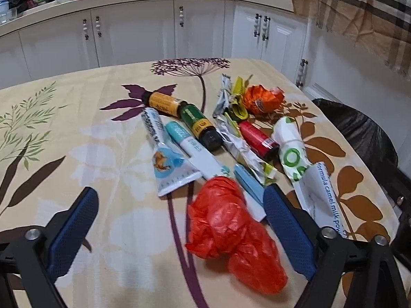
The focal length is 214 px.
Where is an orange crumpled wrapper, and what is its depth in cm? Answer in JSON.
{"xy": [262, 98], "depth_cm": 26.3}
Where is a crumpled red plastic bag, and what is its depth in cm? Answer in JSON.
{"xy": [229, 227], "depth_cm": 11.9}
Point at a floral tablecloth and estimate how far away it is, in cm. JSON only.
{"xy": [73, 161], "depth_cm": 22.3}
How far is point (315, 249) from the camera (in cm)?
5.9
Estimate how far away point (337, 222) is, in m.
0.120
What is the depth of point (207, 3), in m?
1.015
